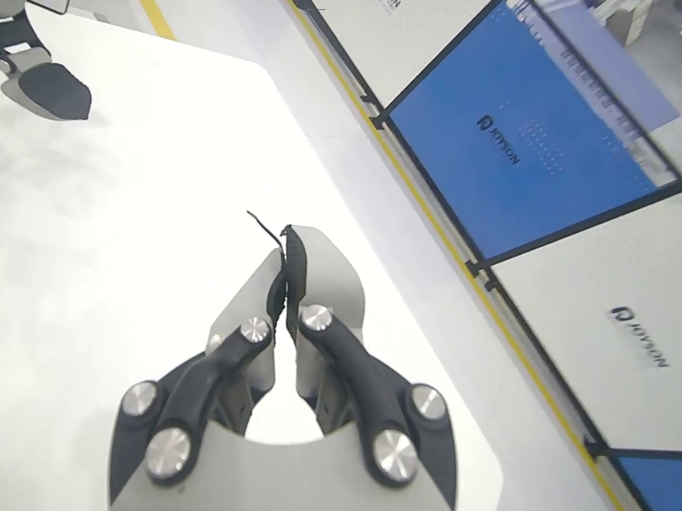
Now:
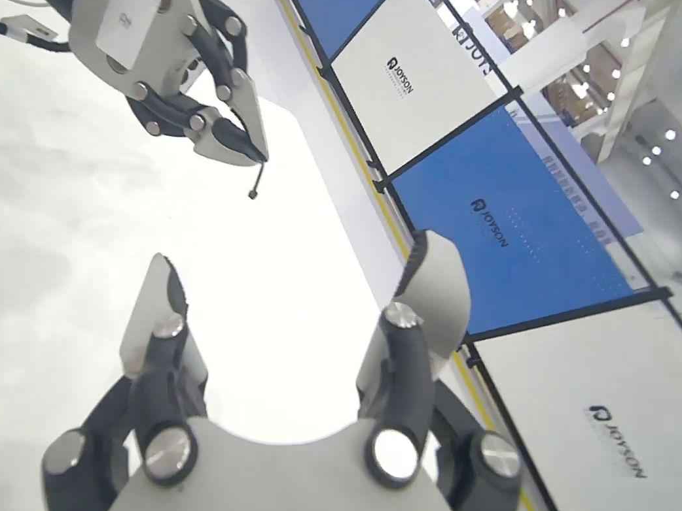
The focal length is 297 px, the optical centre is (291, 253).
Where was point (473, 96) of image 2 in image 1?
out of view
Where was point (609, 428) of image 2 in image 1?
[631, 327]
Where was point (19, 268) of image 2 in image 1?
[15, 263]
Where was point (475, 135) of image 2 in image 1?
[476, 42]
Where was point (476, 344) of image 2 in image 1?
[494, 267]
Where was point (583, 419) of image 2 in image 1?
[605, 322]
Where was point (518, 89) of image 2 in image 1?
out of view
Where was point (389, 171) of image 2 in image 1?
[385, 103]
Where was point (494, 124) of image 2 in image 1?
[496, 25]
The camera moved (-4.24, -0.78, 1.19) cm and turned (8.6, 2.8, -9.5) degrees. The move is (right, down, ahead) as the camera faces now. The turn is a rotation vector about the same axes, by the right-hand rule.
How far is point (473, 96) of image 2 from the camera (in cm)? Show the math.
Match in image 1: out of view, so can't triangulate
Depth ≈ 204.5 cm
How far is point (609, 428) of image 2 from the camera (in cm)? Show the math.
Match in image 1: (631, 327)
Lens distortion: small
Without the rotation = (631, 327) rotated by (-8.6, -2.8, 9.5) degrees = (599, 427)
Disparity in x = 599 − 609 = -10 px
Pixels from centre = 599 − 291 = 308 px
Depth = (focal length × move right − pixels from centre × move ahead) ÷ disparity = (297 × (-4.24) − 308 × 1.19) ÷ (-10) = (-1259.28 − 366.52) ÷ (-10) = -1625.8 ÷ (-10) = 162.6 cm
